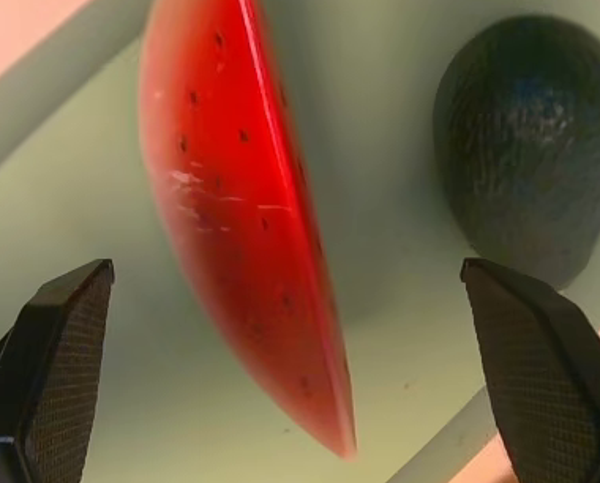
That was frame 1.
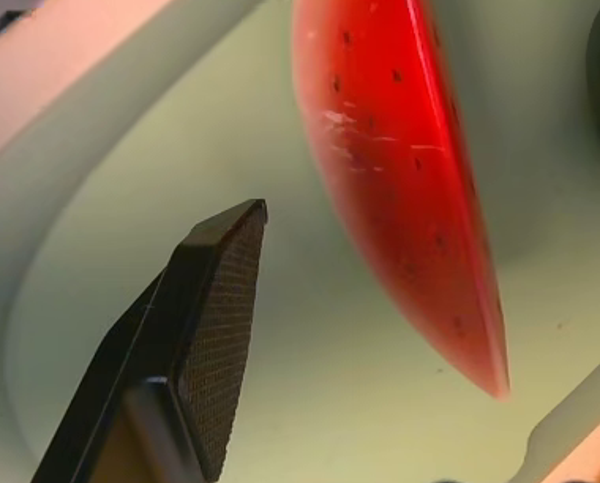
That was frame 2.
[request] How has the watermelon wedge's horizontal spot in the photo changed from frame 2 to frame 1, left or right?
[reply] left
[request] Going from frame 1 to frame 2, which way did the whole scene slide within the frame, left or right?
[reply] right
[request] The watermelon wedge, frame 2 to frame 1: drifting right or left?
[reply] left
